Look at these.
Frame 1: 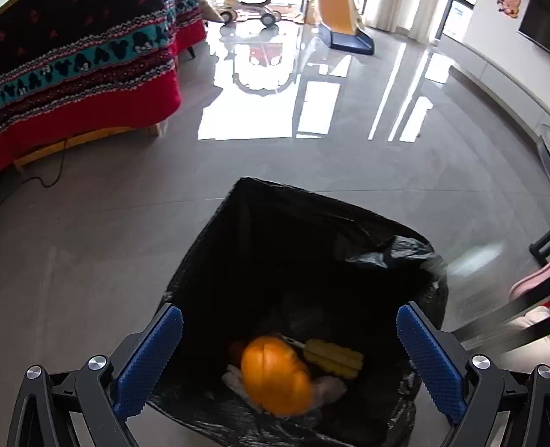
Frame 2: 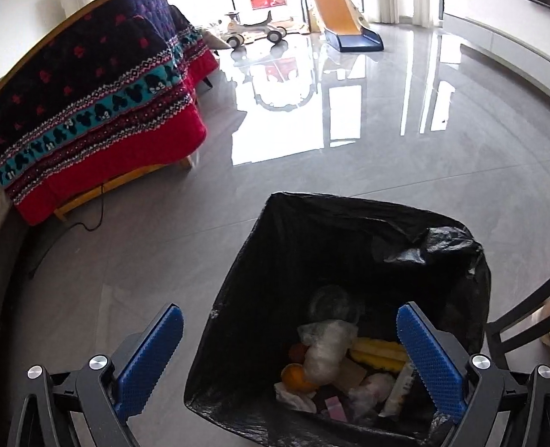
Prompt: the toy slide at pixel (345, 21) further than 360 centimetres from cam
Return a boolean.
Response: False

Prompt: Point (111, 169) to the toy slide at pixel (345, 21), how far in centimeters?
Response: 219.7 centimetres

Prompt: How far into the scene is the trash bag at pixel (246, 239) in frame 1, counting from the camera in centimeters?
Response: 41.6 centimetres

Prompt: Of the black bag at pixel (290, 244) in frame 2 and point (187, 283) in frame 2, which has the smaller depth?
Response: The black bag at pixel (290, 244) in frame 2

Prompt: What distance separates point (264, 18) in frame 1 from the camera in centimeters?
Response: 181.7 centimetres

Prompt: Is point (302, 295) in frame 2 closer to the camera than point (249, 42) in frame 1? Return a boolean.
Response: True

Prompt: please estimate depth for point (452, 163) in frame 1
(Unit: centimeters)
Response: 86.2 centimetres

